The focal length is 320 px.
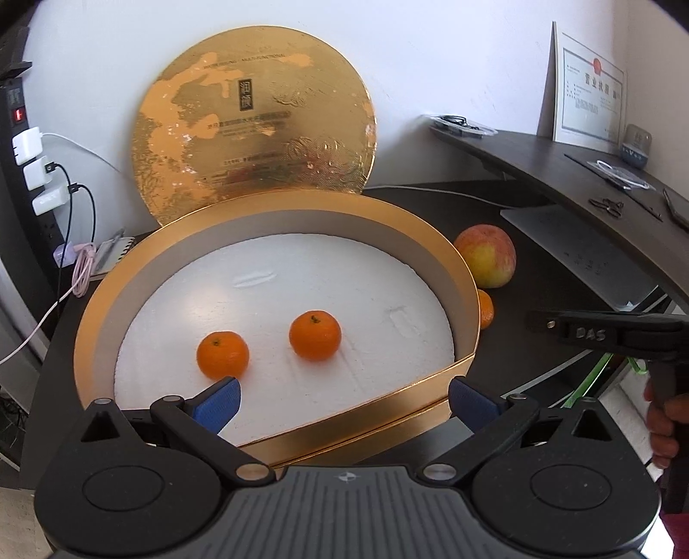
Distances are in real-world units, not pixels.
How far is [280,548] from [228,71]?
506 millimetres

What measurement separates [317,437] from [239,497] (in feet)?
0.423

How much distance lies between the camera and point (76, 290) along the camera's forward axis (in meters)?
0.365

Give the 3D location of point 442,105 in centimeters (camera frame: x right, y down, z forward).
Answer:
(18.9, -39.9, 54.2)

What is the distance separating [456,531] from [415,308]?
0.981 feet

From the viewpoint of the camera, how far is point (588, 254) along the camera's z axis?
444 millimetres

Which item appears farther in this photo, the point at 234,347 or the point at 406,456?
the point at 234,347

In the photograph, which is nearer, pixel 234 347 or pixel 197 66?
pixel 234 347

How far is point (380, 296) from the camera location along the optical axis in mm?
348

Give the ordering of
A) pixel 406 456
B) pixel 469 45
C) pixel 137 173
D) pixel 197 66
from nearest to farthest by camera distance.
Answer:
pixel 406 456, pixel 197 66, pixel 137 173, pixel 469 45

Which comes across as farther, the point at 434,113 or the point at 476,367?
the point at 434,113

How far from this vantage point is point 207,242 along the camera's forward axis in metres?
0.391

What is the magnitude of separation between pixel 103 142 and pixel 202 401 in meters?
0.557

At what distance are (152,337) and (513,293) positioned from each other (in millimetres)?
429

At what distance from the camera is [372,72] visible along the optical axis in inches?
18.27

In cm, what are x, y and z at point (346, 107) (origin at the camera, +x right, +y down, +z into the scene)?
(-0.3, -28.4, 40.7)

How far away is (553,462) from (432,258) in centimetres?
30.0

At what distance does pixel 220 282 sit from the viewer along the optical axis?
36.1 centimetres

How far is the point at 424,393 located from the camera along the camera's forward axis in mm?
195

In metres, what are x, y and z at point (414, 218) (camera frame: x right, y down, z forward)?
(0.075, -0.094, 0.349)

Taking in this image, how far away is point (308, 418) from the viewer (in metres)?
0.243

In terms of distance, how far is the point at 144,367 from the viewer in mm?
269

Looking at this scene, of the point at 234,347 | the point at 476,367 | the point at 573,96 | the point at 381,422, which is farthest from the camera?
the point at 573,96
